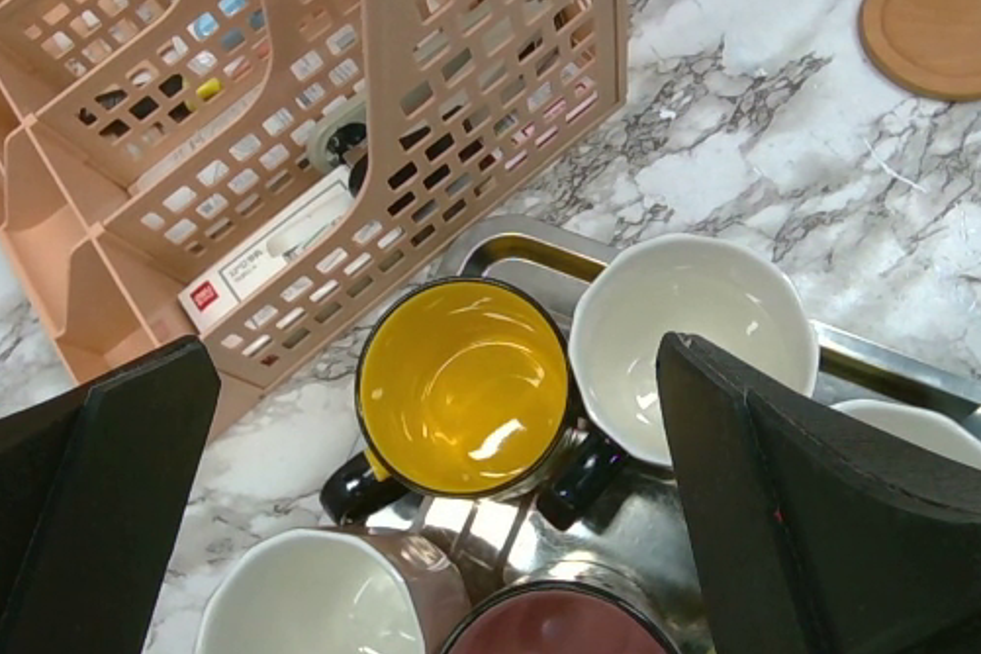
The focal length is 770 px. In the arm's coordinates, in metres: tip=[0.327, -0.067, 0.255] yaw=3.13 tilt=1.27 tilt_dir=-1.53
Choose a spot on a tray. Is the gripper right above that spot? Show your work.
Tray: pixel (631, 531)
Going straight down, the gripper lands at: (526, 456)
Offset right in the image ≈ 0.037 m
Offset up in the image ≈ -0.025 m
Image right, in the arm's axes = (cos(yaw), sin(yaw)) = (cos(3.13), sin(3.13)) = (-1.000, 0.012)
Image up, in the arm's axes = (-sin(yaw), cos(yaw)) = (-0.012, -1.000)
Move = offset right × image right + offset up × image up = 0.037 × (-1.000, 0.012) + (-0.025) × (-0.012, -1.000) = (-0.037, 0.025) m
New position = tip + move = (0.327, -0.067) + (-0.037, 0.025) = (0.290, -0.042) m
Distance to move = √((-0.037)² + 0.025²) = 0.045 m
Lined up (within 0.02 m)? 0.045 ≥ 0.02, so no
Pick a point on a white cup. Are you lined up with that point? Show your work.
White cup: pixel (692, 284)
Going straight down, the gripper lands at: (526, 456)
Offset right in the image ≈ 0.065 m
Offset up in the image ≈ 0.057 m
Image right, in the arm's axes = (cos(yaw), sin(yaw)) = (cos(3.13), sin(3.13)) = (-1.000, 0.012)
Image up, in the arm's axes = (-sin(yaw), cos(yaw)) = (-0.012, -1.000)
Move = offset right × image right + offset up × image up = 0.065 × (-1.000, 0.012) + 0.057 × (-0.012, -1.000) = (-0.066, -0.056) m
New position = tip + move = (0.327, -0.067) + (-0.066, -0.056) = (0.261, -0.123) m
Distance to move = √((-0.066)² + (-0.056)²) = 0.087 m
Lined up (within 0.02 m)? 0.087 ≥ 0.02, so no
